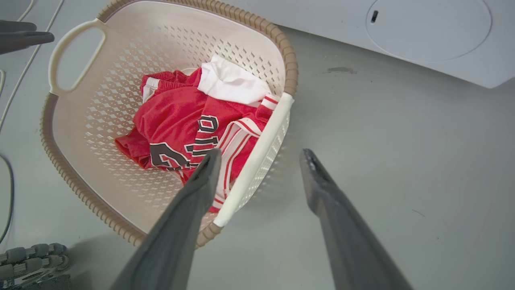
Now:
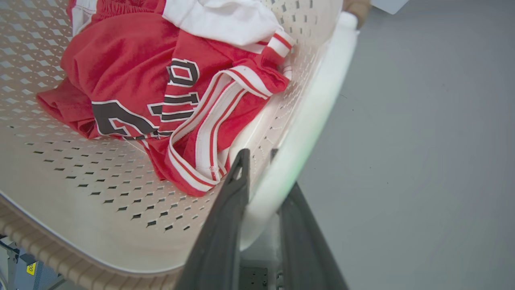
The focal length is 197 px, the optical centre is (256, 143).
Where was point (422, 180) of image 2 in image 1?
[421, 225]
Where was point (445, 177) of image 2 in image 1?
[445, 225]
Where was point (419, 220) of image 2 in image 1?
[421, 264]
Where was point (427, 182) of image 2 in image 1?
[427, 227]
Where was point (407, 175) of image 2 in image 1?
[406, 220]
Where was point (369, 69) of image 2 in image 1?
[369, 128]
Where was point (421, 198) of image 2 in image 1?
[422, 242]
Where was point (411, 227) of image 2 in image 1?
[413, 269]
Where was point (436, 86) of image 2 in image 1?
[431, 142]
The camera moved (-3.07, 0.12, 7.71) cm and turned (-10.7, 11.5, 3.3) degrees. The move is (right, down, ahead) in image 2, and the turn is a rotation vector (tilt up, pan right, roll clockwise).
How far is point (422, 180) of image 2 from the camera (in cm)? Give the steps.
In image 1: (421, 225)
Lens distortion: too large to triangulate
Depth by eye ≈ 22.9 cm
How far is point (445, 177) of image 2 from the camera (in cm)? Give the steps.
In image 1: (445, 225)
Lens distortion: too large to triangulate
Depth by eye ≈ 22.7 cm
